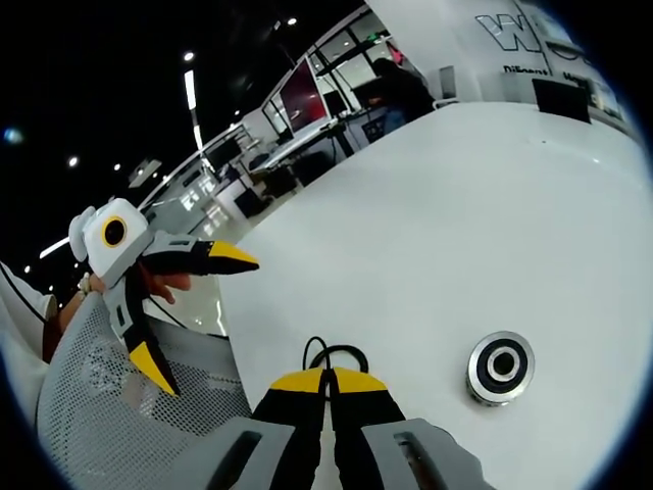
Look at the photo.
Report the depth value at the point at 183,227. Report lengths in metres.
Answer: About 4.41 m.
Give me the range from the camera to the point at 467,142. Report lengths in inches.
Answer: About 13 in.
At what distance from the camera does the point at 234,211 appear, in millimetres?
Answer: About 3545 mm.
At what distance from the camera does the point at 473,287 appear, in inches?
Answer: About 5 in.
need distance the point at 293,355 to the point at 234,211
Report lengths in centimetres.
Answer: About 388 cm.
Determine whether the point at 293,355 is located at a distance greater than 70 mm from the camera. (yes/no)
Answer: Yes.
